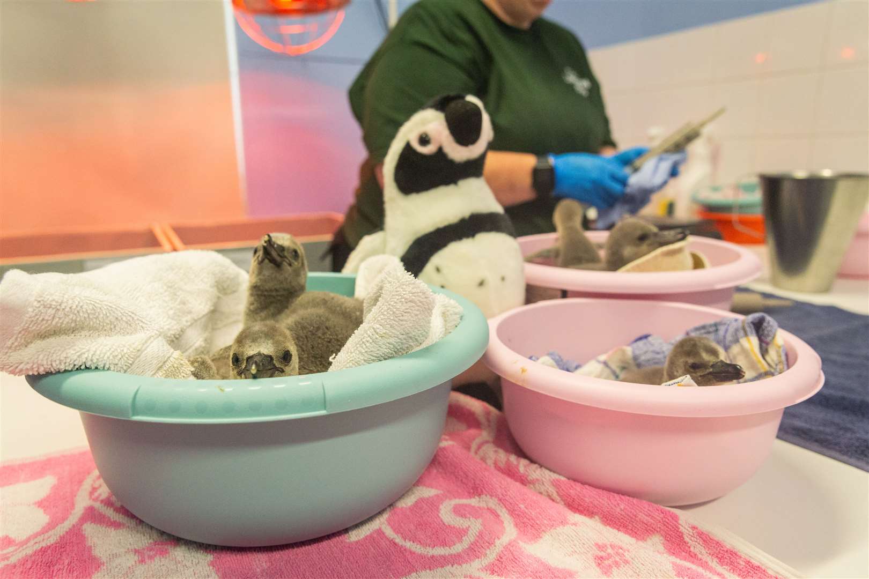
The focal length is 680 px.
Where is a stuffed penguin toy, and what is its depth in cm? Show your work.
Position in the image: (448, 207)
Endpoints: (423, 109), (486, 315)
Size in pixels = √((486 - 423)² + (315 - 109)²) = 215 px
Real size ≈ 21.9 cm
Depth = focal length × real size / size in pixels = 680 × 21.9 / 215 = 69.3 cm
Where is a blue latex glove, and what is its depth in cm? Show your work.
Position in the image: (594, 176)
Endpoints: (555, 182), (647, 149)
Size in pixels = √((647 - 555)² + (182 - 149)²) = 98 px
Real size ≈ 14.3 cm
Depth = focal length × real size / size in pixels = 680 × 14.3 / 98 = 99.2 cm
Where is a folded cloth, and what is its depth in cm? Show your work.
Position in the image: (726, 332)
Endpoints: (531, 358), (783, 341)
Size in pixels = √((783 - 531)² + (358 - 341)²) = 253 px
Real size ≈ 23.1 cm
Depth = focal length × real size / size in pixels = 680 × 23.1 / 253 = 62.1 cm
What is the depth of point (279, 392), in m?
0.442
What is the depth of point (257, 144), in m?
1.409
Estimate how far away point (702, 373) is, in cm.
55.9
